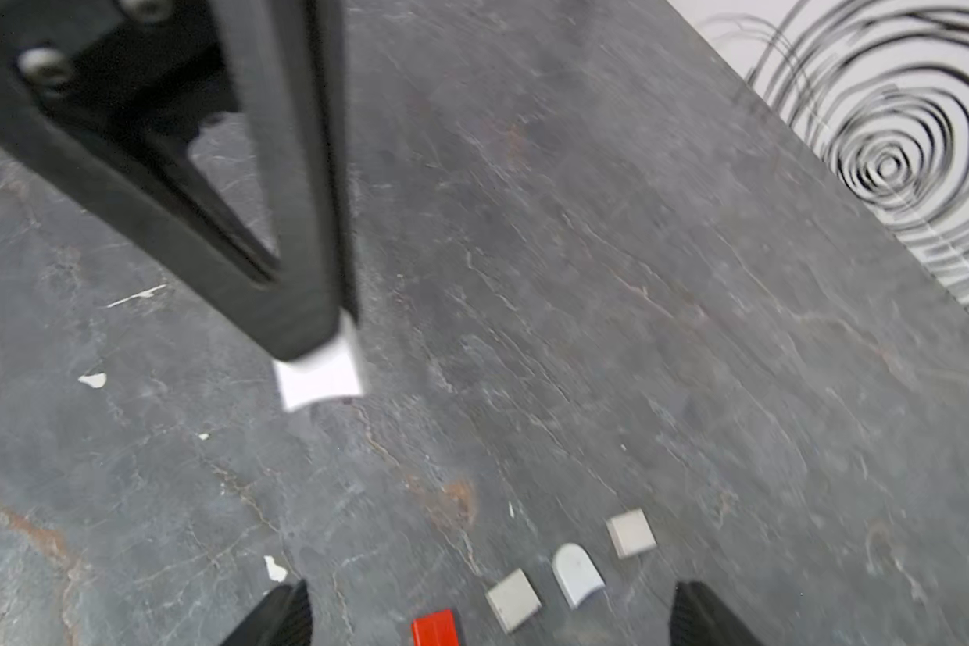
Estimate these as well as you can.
Q1. Give the up/down error between the gripper's forward axis and the red cover at (435, 637), measured in the wrist camera view.
A: 11.5 centimetres down
B: 11.5 centimetres up
A1. A

Q2. Please report the distance between the lens and the red cover at (435, 637).
A: 7.1 centimetres
B: 20.9 centimetres
C: 14.6 centimetres
D: 10.2 centimetres
A2. B

Q3. How far left or right should I steer the arm to line up with the red cover at (435, 637)?
A: 2.3 centimetres to the right
B: 2.3 centimetres to the left
A3. B

